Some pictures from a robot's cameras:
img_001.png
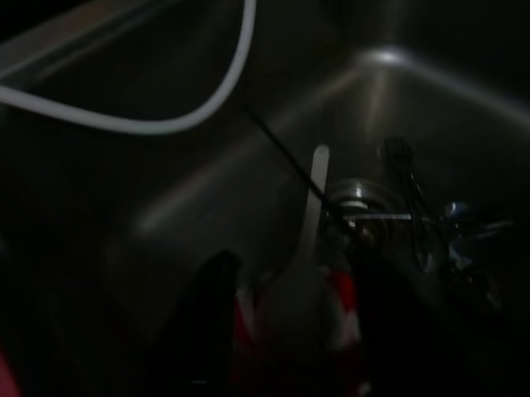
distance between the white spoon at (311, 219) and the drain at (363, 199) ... 3.1 inches
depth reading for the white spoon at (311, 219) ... 14.8 inches
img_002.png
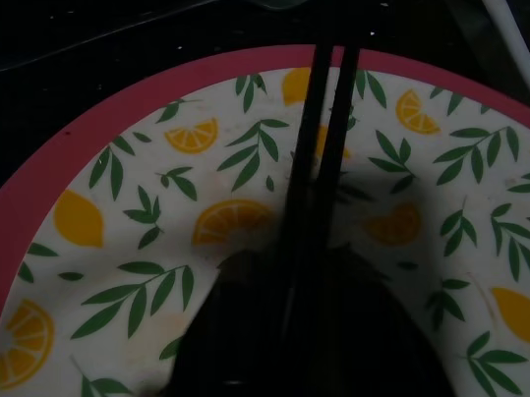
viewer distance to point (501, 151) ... 5.6 inches
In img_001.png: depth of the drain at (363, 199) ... 16.6 inches
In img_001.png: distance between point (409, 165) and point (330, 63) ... 6.3 inches
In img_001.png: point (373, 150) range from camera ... 18.2 inches
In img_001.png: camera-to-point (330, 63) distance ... 19.5 inches
